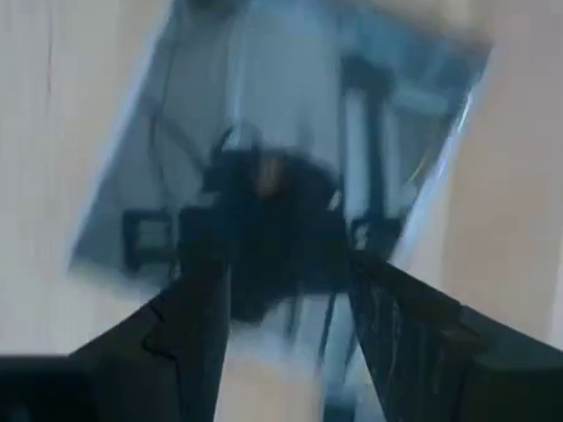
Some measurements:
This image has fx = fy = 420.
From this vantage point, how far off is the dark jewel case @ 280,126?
0.167 m.
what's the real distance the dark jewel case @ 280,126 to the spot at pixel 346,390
0.113 m.
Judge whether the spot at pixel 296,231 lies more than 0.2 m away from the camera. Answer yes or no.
No.
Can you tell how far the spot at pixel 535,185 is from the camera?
0.177 m.
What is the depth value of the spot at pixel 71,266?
0.164 m.
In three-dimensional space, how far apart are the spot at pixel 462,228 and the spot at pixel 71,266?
0.161 m.
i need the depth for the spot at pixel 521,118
0.174 m.
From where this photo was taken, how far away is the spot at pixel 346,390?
0.177 m.
